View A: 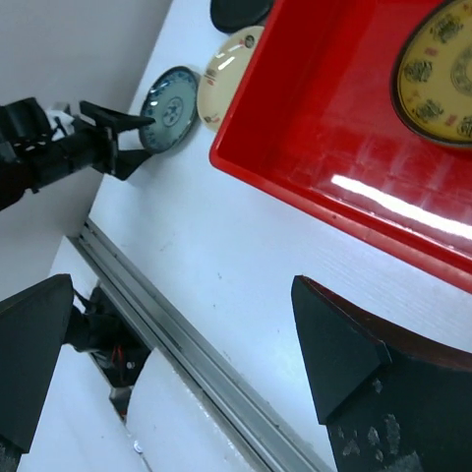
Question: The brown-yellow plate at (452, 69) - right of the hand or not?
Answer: yes

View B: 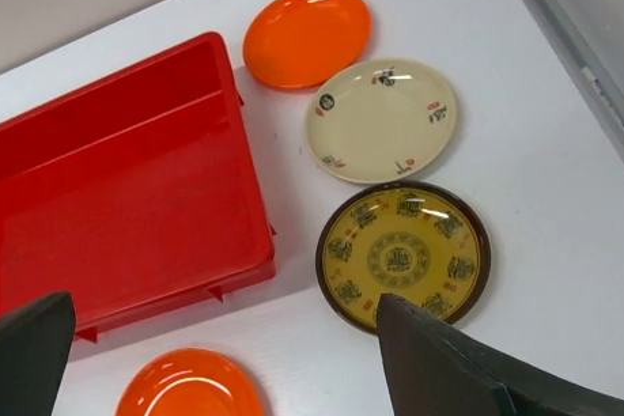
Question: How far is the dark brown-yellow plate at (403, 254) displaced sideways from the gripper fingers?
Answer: 6.0 inches right

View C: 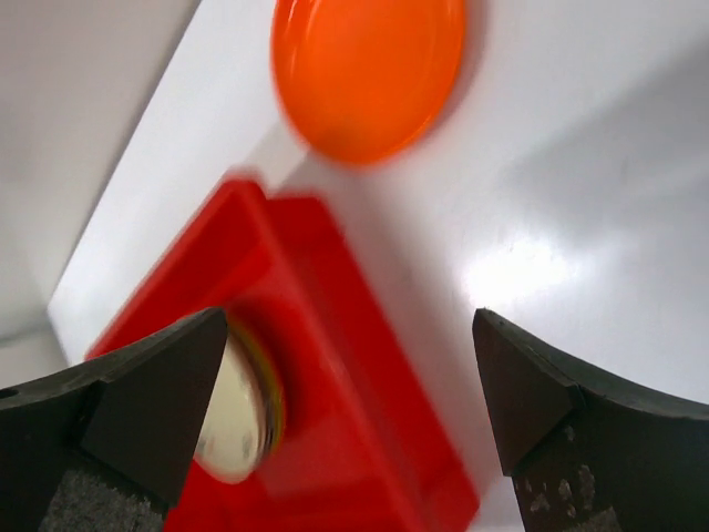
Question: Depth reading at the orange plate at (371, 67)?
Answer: roughly 11.2 inches

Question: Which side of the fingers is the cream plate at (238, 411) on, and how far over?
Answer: 4.1 inches left

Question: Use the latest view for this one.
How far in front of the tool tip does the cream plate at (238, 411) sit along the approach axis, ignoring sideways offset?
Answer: roughly 2.4 inches

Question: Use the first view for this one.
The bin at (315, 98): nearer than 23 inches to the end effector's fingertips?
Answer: yes

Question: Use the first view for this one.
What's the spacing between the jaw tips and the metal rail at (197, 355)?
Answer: roughly 16.0 inches

